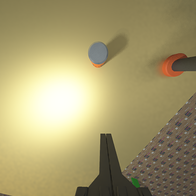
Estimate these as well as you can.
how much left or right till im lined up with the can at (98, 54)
About 1.0 cm left, I think.
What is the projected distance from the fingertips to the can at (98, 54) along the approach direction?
13.9 cm.
